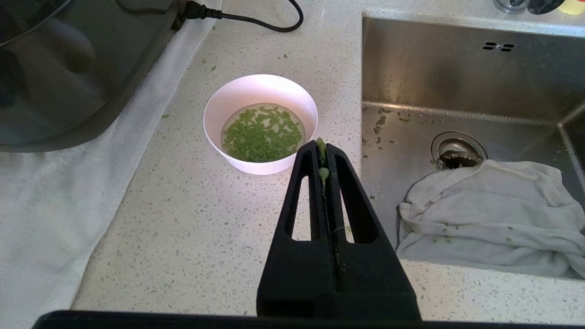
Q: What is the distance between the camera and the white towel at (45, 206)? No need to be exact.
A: 30 cm or so.
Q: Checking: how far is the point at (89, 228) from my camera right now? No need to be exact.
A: The point at (89, 228) sits about 29 cm away.
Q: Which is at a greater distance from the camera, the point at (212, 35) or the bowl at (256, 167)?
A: The point at (212, 35) is the more distant one.
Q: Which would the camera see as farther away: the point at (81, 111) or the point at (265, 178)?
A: I'd go with the point at (265, 178).
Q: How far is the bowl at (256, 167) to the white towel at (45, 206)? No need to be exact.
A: I get 22 cm.
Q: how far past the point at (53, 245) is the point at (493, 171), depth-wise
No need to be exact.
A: Around 15 cm, I think.
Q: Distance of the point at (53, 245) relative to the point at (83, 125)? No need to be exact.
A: About 14 cm.
